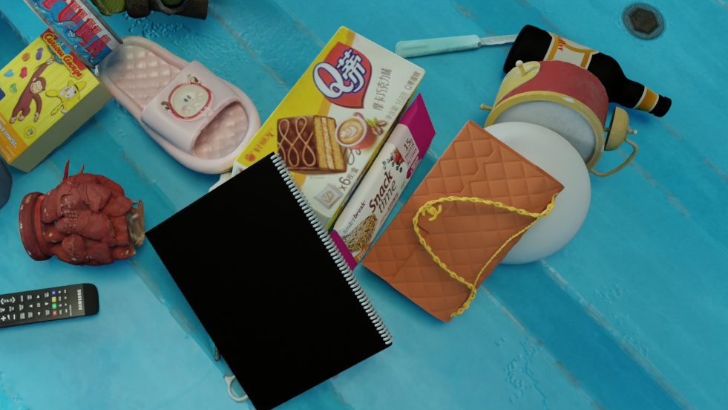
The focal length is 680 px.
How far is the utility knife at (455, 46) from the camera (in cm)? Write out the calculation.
Edges: (394, 50), (515, 39)
Physical size parallel to the image plane ≈ 14.4 cm
Size in the image = √((515 - 394)² + (50 - 39)²) = 121 px
Distance = focal length × physical size / size in the image = 680 × 14.4 / 121 = 80.9 cm
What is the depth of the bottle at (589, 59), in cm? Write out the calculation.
Edges: (508, 53), (671, 99)
Physical size parallel to the image plane ≈ 19.3 cm
Size in the image = √((671 - 508)² + (99 - 53)²) = 169 px
Distance = focal length × physical size / size in the image = 680 × 19.3 / 169 = 77.7 cm
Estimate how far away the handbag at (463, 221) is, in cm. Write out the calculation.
Edges: (519, 153), (408, 299)
Physical size parallel to the image plane ≈ 17.8 cm
Size in the image = √((519 - 408)² + (299 - 153)²) = 183 px
Distance = focal length × physical size / size in the image = 680 × 17.8 / 183 = 66.1 cm
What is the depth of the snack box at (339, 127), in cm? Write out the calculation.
Edges: (422, 68), (323, 224)
Physical size parallel to the image plane ≈ 19.4 cm
Size in the image = √((422 - 323)² + (224 - 68)²) = 185 px
Distance = focal length × physical size / size in the image = 680 × 19.4 / 185 = 71.3 cm
